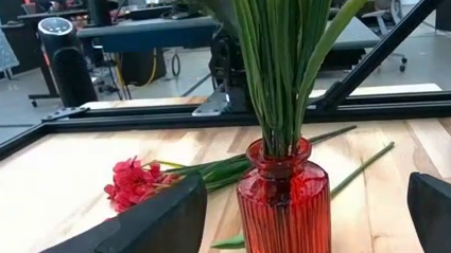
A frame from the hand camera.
**Question:** How big is the gap between the gripper tips and the red vase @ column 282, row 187? Round it.
**Answer:** Roughly 0.07 m.

